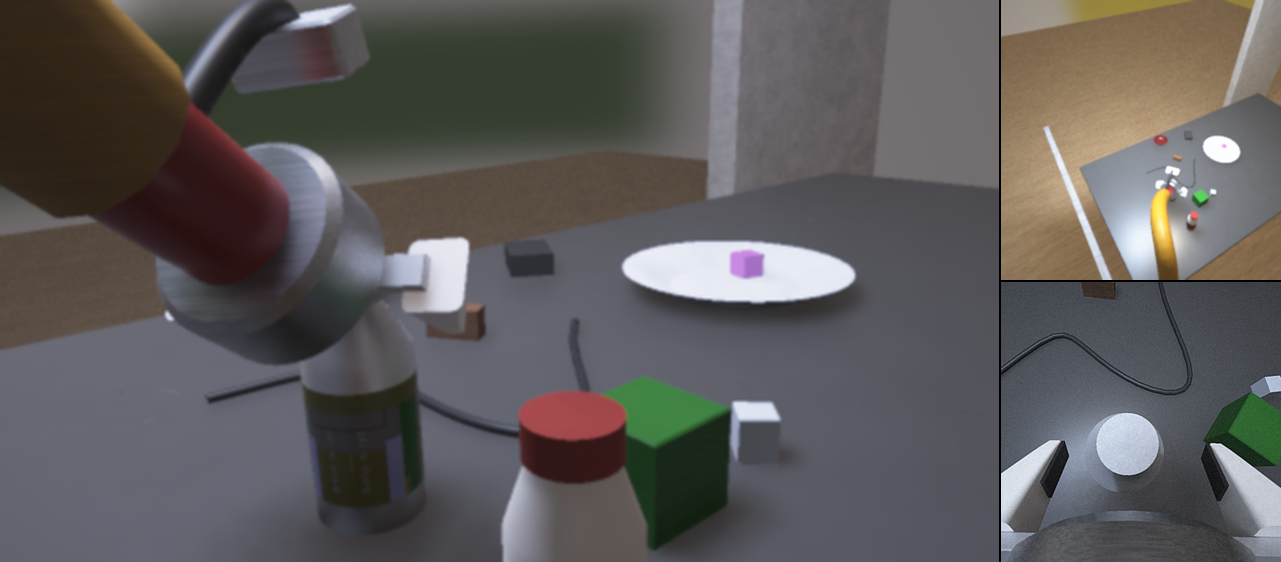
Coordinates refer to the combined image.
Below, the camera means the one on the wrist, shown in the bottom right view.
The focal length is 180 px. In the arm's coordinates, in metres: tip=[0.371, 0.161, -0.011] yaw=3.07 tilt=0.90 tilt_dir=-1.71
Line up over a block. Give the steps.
Block: pixel (1252, 430)
Going straight down, the gripper lands at: (1131, 453)
Offset right in the image ≈ 0.116 m
Offset up in the image ≈ 0.026 m
Image right, in the arm's axes = (cos(yaw), sin(yaw)) = (cos(3.07), sin(3.07)) = (-0.997, 0.072)
Image up, in the arm's axes = (-sin(yaw), cos(yaw)) = (-0.072, -0.997)
Move = offset right × image right + offset up × image up = 0.116 × (-0.997, 0.072) + 0.026 × (-0.072, -0.997) = (-0.118, -0.018) m
Goal = tip + move = (0.371, 0.161) + (-0.118, -0.018) = (0.253, 0.143) m
Distance to move = √((-0.118)² + (-0.018)²) = 0.119 m
Lined up before the move (within 0.02 m)? 0.119 ≥ 0.02, so no
